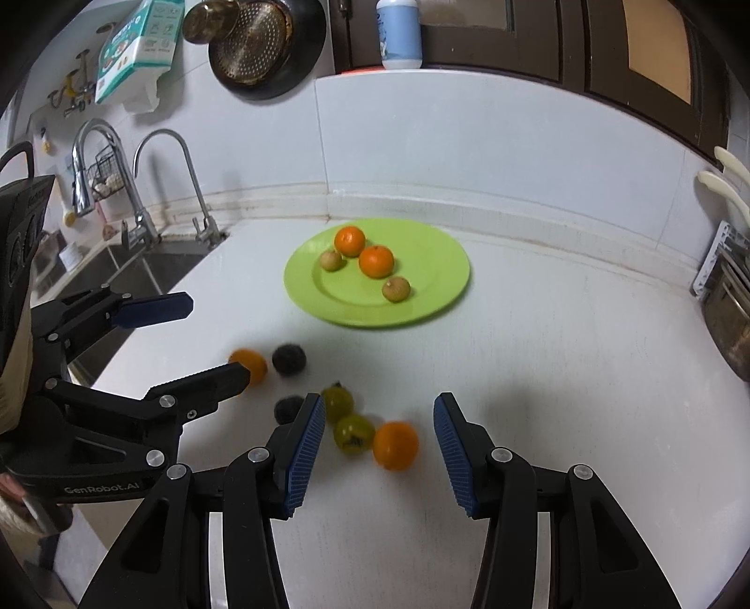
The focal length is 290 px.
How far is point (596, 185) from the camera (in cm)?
29.5
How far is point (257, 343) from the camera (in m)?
0.275
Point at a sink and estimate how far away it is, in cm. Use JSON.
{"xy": [136, 267], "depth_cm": 51.8}
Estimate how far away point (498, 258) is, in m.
0.359
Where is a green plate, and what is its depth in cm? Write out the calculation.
Location: (431, 271)
Endpoints: (283, 273), (471, 273)
Apparent span = 471 - 283 = 188 px
Actual span ≈ 21.5 cm
Distance from the camera = focal length · actual span / apparent span = 290 · 21.5 / 188 = 33.2 cm
